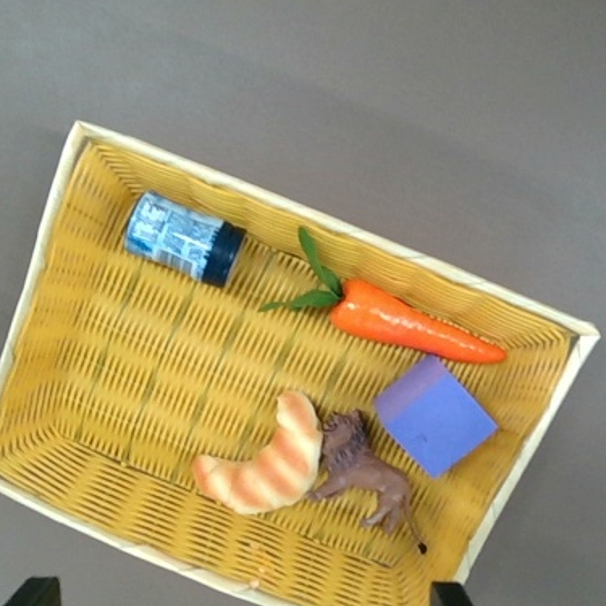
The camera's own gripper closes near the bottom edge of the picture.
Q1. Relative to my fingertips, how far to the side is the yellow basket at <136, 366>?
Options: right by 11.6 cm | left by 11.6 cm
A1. left by 11.6 cm

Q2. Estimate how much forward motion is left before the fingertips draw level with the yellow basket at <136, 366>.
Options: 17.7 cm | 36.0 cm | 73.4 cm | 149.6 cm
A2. 36.0 cm

